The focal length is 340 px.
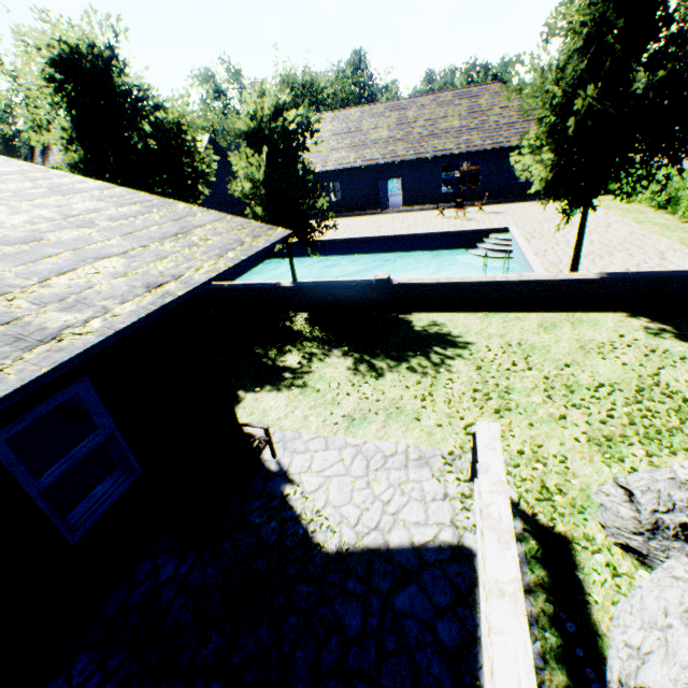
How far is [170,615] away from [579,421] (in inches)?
257

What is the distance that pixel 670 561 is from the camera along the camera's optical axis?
9.89 feet

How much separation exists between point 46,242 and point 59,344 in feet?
6.51

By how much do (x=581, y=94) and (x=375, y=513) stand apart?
30.1 feet

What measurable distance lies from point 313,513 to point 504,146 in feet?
91.5

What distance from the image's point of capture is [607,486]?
444cm

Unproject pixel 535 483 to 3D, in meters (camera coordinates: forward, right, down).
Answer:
(4.90, 2.73, 1.98)

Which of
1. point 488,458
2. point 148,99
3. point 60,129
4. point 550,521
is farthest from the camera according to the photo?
point 148,99

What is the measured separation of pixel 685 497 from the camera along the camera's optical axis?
154 inches

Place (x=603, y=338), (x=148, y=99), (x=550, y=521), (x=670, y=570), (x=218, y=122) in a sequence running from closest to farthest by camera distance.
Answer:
(x=670, y=570), (x=550, y=521), (x=603, y=338), (x=148, y=99), (x=218, y=122)

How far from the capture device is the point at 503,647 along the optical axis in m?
2.55

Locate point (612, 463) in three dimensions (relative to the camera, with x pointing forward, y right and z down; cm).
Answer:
(502, 392, 175)

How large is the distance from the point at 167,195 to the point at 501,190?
76.5 feet

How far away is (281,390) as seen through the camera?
7684 millimetres

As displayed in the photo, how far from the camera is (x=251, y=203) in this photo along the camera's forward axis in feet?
34.6

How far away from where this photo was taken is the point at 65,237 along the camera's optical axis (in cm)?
372

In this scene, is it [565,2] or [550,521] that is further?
[565,2]

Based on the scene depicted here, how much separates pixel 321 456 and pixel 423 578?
2.39 meters

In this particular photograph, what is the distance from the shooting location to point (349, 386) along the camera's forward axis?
7.50 metres

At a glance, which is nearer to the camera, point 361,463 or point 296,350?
point 361,463

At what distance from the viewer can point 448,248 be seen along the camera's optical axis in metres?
19.4

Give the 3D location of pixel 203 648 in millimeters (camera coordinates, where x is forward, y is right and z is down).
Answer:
(3641, -1485, 3225)

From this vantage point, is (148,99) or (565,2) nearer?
(565,2)
